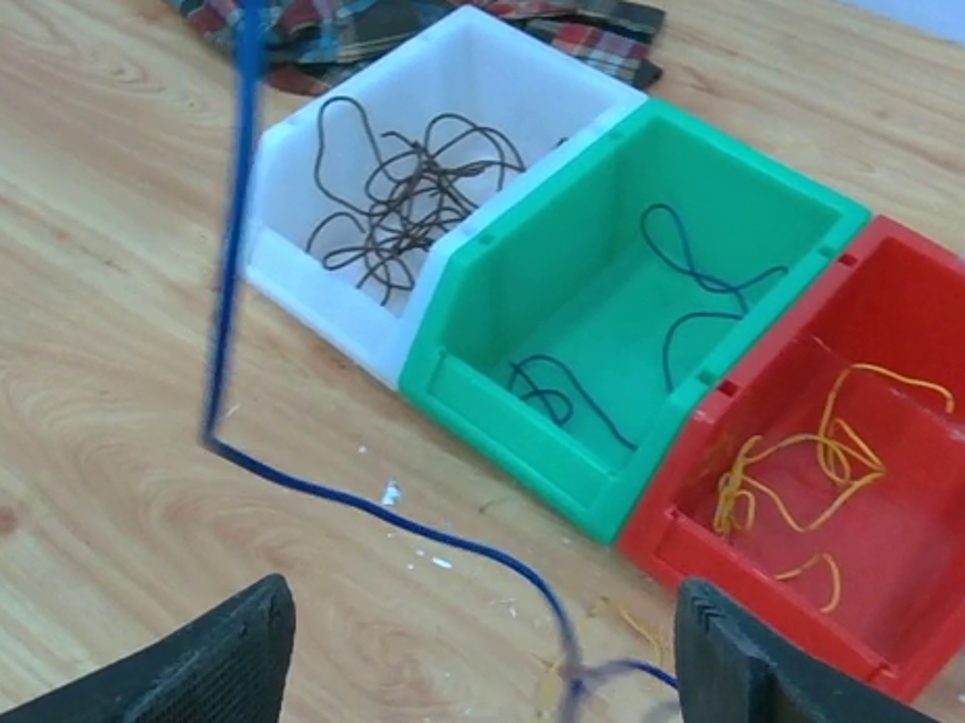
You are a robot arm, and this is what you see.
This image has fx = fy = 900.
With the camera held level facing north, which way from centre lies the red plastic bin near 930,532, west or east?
east

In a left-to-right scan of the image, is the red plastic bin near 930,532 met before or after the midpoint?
after

